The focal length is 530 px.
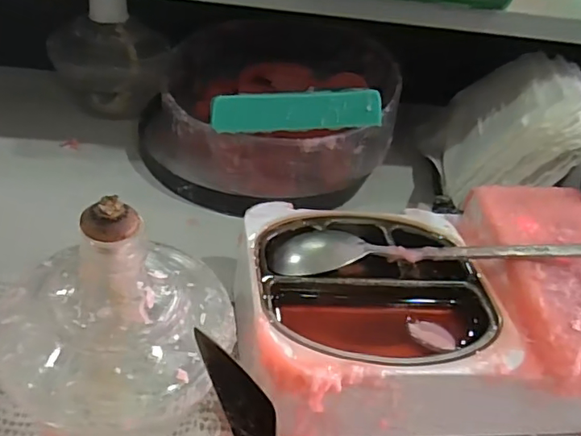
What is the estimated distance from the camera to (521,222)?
0.942 feet

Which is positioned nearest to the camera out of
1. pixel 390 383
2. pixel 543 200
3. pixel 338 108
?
pixel 390 383

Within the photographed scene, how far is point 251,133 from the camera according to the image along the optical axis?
0.336m

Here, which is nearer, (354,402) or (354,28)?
(354,402)

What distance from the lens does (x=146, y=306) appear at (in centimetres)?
19.2

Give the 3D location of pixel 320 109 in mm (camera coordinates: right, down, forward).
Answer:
(18, -69, 337)

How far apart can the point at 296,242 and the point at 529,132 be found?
18.7 cm

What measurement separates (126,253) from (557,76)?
0.332 meters

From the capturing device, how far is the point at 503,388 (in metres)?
0.230

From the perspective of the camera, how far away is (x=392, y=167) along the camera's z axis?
0.446 m

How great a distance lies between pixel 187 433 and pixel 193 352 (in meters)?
0.054

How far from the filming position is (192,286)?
0.218m

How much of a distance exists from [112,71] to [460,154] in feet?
0.917

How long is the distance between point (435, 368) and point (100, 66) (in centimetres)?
33.6

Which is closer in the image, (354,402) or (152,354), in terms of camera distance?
(152,354)

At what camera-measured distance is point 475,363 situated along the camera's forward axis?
224mm

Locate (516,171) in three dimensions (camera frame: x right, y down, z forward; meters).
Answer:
(0.152, -0.032, 0.368)

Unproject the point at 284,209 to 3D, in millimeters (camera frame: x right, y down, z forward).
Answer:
(-3, -5, 286)

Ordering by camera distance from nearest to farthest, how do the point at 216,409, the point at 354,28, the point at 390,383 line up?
1. the point at 390,383
2. the point at 216,409
3. the point at 354,28

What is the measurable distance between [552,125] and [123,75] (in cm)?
31.7

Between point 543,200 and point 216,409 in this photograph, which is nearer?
point 216,409

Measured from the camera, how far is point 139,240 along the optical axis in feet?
0.618

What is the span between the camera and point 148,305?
0.634 feet
